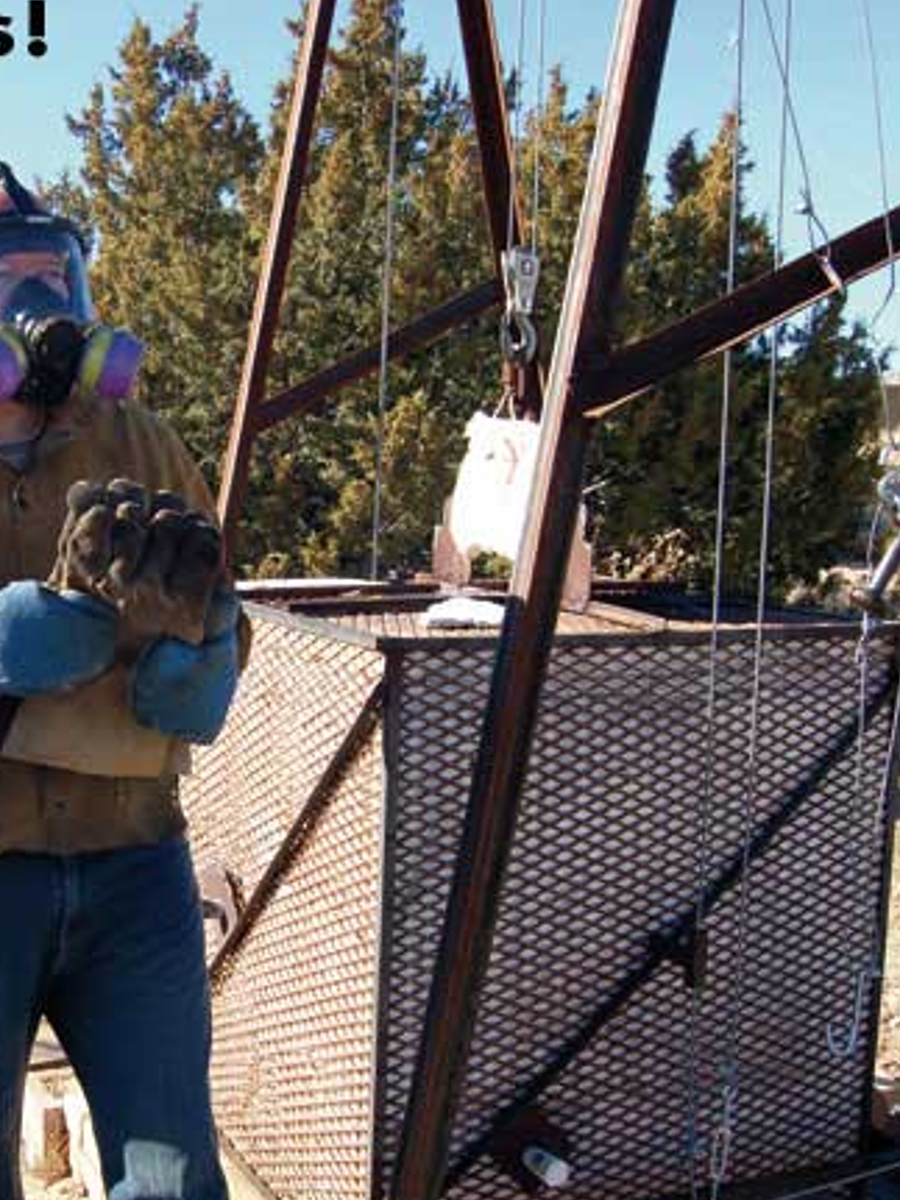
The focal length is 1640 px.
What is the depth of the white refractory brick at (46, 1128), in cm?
356.8
